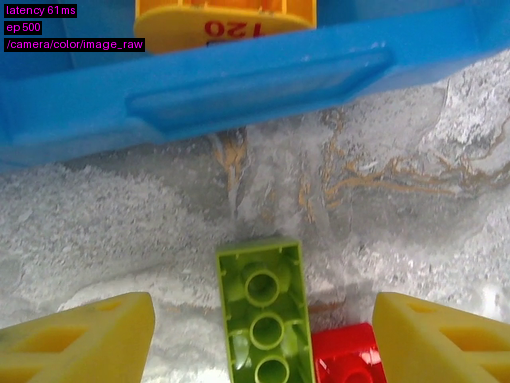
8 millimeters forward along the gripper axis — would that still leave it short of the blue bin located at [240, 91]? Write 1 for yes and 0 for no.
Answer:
1
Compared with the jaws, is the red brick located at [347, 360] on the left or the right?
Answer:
Right.
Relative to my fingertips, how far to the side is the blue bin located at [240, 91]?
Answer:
Left 7 millimeters.
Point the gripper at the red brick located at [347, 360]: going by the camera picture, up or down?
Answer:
Down.
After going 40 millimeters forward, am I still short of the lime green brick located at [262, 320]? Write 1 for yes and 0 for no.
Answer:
0
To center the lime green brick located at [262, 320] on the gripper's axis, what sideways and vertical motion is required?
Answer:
Left 0 millimeters, down 23 millimeters.
